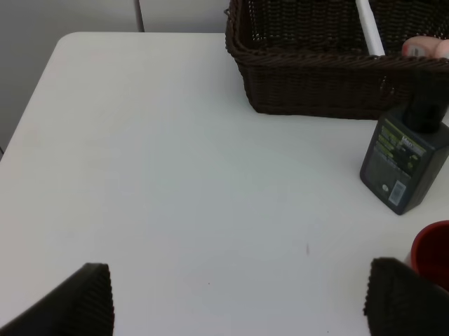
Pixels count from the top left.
Question: How far off is the red cup from the hand's fingertips?
Answer: The fingertips are 11.1 inches from the red cup.

Question: What's the depth of the bottle at (x=407, y=153) in this frame?
Answer: Approximately 15.0 inches.

Question: Before grasping the bottle at (x=407, y=153), should you move the gripper right? Yes or no?
Answer: Yes

